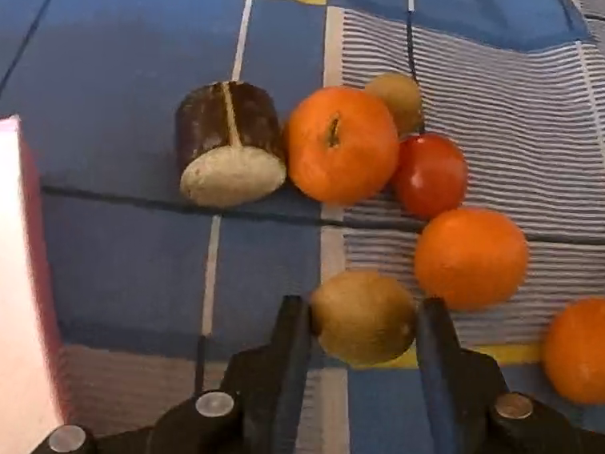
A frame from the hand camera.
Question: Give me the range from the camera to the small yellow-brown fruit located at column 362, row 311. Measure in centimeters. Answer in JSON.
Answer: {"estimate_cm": 11.2}

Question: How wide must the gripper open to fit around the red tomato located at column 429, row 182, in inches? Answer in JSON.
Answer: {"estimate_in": 1.0}

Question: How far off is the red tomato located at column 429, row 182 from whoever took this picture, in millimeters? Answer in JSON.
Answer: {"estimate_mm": 163}

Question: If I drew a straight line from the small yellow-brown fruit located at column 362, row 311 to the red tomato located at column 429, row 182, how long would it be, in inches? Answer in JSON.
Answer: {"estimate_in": 2.5}

